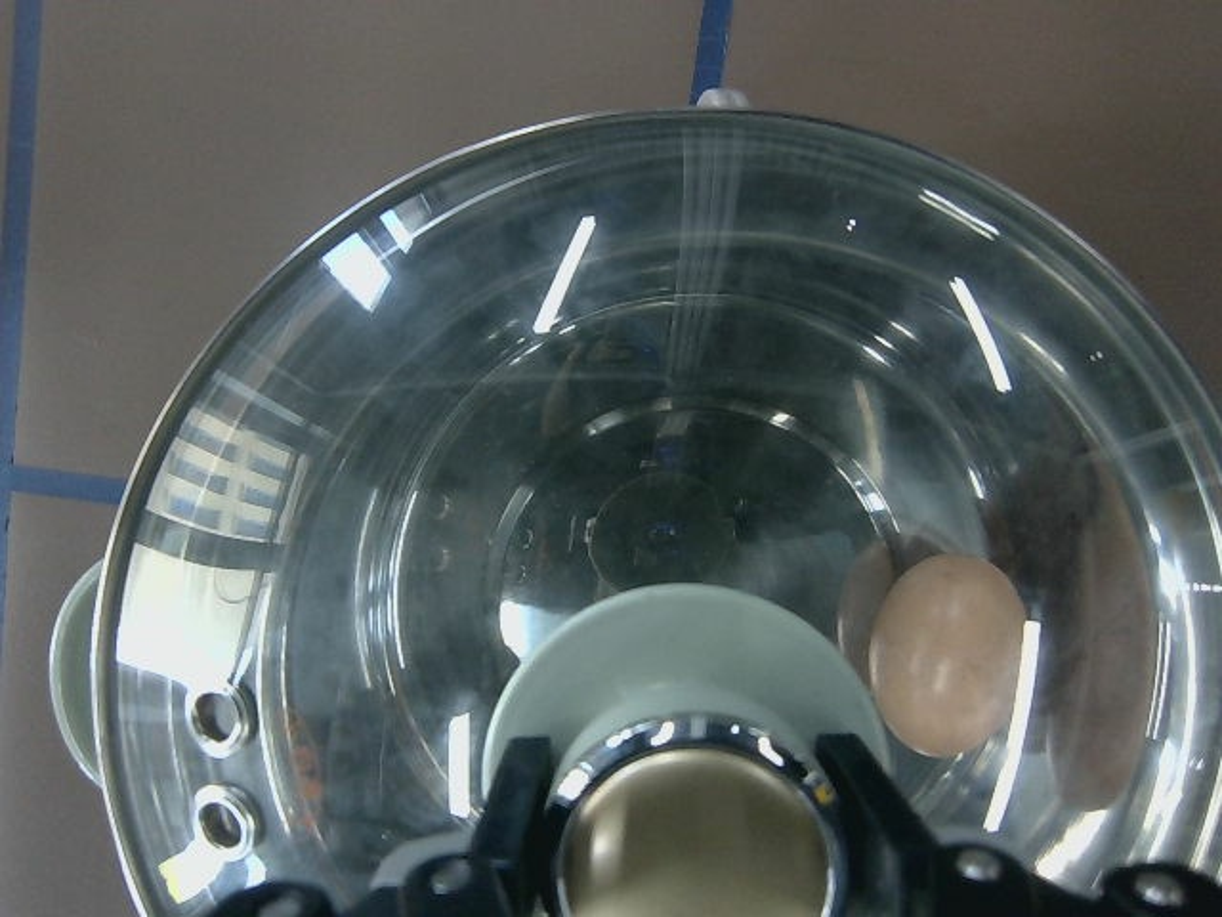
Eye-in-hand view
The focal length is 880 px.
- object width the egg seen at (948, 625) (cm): 4
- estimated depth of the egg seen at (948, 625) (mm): 238
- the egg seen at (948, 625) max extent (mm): 56
